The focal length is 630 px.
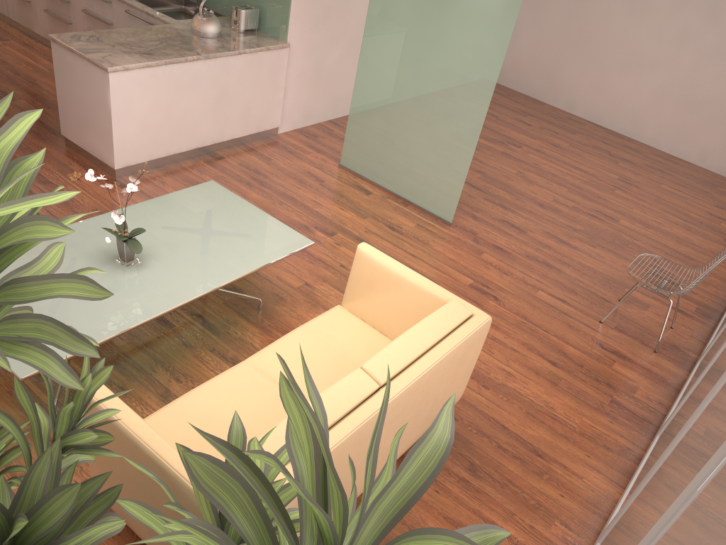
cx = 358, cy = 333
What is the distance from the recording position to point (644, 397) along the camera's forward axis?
13.8 feet

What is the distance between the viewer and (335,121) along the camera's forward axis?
6983mm

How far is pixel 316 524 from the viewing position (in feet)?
3.07

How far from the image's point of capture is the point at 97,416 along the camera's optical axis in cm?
179

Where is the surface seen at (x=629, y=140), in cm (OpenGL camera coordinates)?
(367, 260, -845)

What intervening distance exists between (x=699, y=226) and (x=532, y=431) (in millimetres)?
4249

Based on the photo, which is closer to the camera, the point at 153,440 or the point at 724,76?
the point at 153,440

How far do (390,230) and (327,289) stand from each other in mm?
1105

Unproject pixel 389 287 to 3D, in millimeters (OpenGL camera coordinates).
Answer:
(172, 254, -3443)

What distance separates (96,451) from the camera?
178 centimetres

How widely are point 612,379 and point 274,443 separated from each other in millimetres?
2907

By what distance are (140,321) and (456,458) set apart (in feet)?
6.01

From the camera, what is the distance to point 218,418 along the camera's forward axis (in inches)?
111

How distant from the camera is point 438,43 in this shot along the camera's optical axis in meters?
4.97

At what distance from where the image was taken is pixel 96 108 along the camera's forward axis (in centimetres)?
485

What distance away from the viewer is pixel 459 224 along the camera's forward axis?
565 cm

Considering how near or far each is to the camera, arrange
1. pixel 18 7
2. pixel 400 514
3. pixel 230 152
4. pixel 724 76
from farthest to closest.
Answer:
pixel 724 76 > pixel 18 7 > pixel 230 152 > pixel 400 514

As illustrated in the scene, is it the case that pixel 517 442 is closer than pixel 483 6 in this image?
Yes

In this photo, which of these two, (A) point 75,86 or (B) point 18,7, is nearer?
(A) point 75,86

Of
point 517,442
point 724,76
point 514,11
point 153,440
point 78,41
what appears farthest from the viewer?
point 724,76

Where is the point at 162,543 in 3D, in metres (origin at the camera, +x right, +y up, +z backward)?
(-0.77, -0.82, -2.45)

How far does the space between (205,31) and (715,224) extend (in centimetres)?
555

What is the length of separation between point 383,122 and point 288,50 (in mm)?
1233
